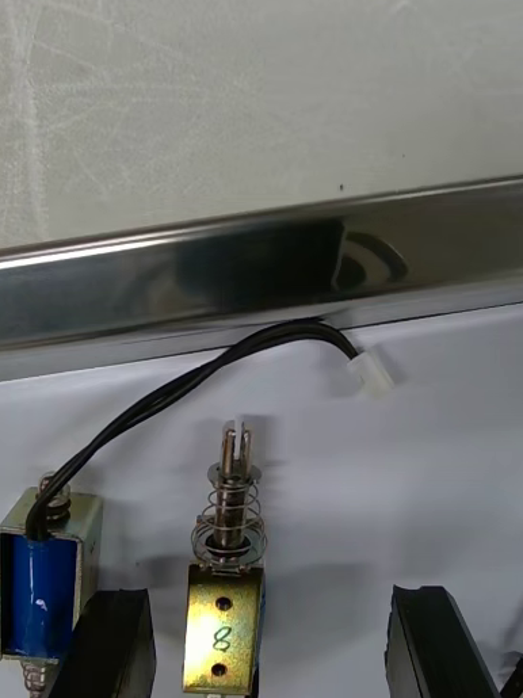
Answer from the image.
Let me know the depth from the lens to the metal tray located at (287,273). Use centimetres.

6.6

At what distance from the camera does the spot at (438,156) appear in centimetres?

9.1

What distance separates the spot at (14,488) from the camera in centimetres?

10.4

